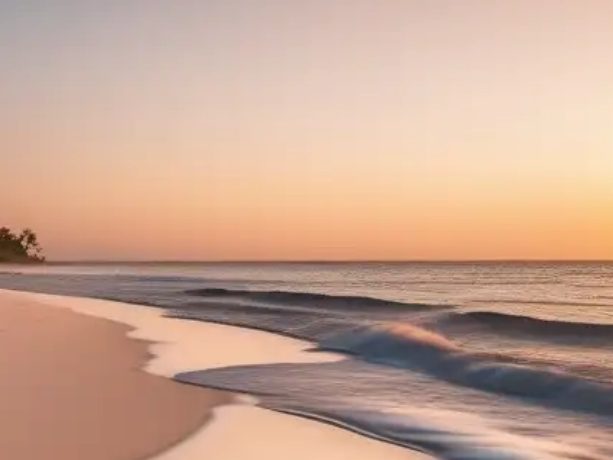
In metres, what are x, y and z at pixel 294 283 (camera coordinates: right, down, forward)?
(-1.14, 4.36, 60.38)

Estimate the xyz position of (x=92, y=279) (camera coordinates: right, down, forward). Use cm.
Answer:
(-1497, 348, 5210)

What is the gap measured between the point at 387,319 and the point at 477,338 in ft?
13.4

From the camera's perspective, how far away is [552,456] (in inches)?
211

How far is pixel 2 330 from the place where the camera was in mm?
12125

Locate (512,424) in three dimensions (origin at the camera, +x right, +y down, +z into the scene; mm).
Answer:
(1698, 1663, 6636)

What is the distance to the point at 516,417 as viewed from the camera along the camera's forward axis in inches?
278

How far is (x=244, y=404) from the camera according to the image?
269 inches

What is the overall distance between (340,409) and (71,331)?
23.7 feet

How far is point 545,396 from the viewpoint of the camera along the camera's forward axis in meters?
8.39

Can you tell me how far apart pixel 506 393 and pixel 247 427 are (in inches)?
152

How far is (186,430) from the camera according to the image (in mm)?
5495

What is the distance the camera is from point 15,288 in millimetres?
32014

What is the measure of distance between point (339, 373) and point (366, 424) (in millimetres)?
3281

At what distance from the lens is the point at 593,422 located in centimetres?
702

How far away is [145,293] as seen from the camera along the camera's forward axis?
105 feet
